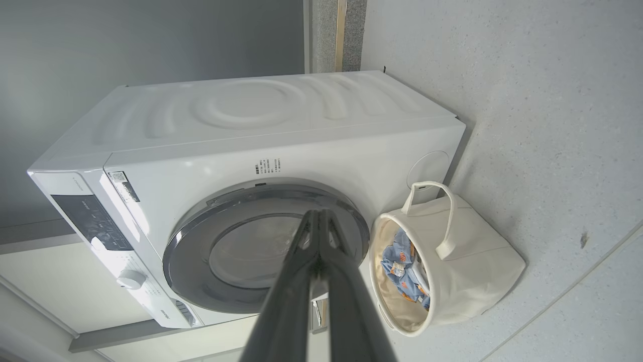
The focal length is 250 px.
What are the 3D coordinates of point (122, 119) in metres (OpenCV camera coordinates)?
(-0.383, -0.118, 0.473)

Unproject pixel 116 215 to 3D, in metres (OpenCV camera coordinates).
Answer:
(-0.352, 0.061, 0.424)

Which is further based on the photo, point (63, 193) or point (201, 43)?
point (201, 43)

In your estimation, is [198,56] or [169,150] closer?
[169,150]

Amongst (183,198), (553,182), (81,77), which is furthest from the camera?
(81,77)

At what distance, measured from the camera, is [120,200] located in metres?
0.408

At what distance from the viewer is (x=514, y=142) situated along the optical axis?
1.242 ft

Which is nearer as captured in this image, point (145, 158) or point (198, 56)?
point (145, 158)

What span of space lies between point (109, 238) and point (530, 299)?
74.5cm

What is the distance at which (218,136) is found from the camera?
1.363 ft

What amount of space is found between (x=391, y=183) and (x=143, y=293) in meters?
0.622

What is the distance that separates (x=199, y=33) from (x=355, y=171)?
0.711 metres

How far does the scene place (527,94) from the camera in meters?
0.350

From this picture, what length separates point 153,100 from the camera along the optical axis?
0.538 meters

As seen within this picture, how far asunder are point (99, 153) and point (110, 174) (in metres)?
0.048

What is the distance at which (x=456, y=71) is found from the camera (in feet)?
1.525

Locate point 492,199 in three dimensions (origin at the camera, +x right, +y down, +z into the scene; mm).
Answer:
(309, 34, 432)

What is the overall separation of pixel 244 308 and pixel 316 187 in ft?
1.329

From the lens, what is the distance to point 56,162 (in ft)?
1.214

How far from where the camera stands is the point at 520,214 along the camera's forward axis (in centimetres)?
38.3

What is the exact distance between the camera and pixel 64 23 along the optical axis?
667mm

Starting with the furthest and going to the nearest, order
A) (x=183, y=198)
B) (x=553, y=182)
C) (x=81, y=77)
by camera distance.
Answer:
(x=81, y=77) > (x=183, y=198) > (x=553, y=182)

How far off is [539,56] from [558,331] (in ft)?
1.307
